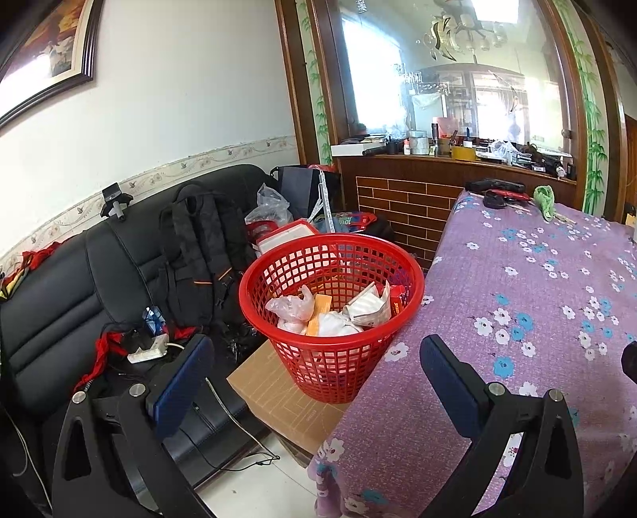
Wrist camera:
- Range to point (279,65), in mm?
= 1263
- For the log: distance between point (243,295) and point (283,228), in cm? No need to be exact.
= 71
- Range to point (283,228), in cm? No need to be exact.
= 94
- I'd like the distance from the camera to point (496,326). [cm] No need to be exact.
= 20
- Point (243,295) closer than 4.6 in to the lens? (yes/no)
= No
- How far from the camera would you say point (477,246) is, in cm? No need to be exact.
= 35
